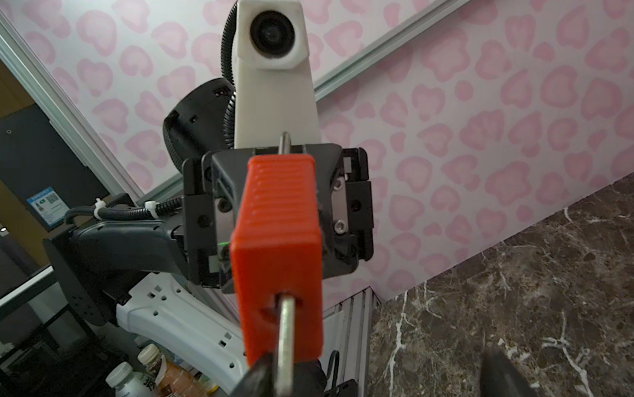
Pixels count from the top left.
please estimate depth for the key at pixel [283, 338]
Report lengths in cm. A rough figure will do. approximately 9cm
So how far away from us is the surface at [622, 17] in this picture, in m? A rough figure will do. approximately 0.51m
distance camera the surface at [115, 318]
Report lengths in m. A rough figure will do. approximately 0.49m
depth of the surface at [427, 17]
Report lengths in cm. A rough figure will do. approximately 55cm
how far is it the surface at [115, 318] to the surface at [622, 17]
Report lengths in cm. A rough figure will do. approximately 86cm
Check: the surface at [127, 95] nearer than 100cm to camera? yes
